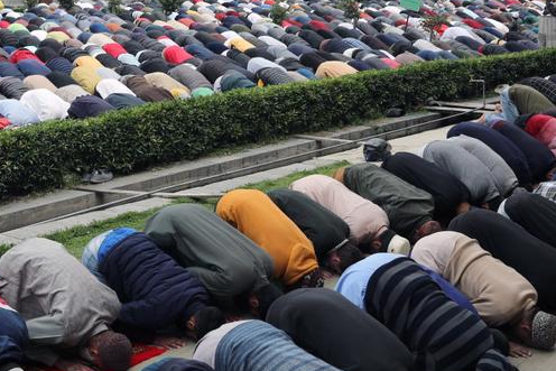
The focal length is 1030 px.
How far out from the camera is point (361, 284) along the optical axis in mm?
5925

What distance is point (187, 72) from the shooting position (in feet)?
47.9

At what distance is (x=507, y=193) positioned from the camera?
9.51 m

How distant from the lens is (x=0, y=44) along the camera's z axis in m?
17.5

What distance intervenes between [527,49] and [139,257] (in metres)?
14.5

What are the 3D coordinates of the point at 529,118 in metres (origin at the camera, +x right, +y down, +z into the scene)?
(2.58, -0.70, 10.83)

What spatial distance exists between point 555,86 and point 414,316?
305 inches

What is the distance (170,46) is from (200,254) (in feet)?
34.5

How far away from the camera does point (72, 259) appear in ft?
20.9

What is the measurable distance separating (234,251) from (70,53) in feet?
33.7

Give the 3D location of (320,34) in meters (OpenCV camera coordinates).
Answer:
(0.80, -2.92, 19.96)

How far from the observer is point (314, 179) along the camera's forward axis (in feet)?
27.2

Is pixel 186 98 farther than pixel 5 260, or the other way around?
pixel 186 98

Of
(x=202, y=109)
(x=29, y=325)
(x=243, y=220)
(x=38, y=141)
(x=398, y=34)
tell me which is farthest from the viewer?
(x=398, y=34)

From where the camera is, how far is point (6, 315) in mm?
5735

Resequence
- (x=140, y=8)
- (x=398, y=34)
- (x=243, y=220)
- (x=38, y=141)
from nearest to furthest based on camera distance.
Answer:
(x=243, y=220) < (x=38, y=141) < (x=398, y=34) < (x=140, y=8)

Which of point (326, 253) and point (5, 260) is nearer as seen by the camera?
point (5, 260)

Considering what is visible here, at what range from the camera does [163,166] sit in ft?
37.8

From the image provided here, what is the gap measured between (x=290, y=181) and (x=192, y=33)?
313 inches

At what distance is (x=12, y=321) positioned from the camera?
574 centimetres

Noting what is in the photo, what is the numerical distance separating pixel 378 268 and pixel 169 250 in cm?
161

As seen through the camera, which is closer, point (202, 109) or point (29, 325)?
point (29, 325)

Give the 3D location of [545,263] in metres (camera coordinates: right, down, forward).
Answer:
(1.73, 0.51, 6.86)
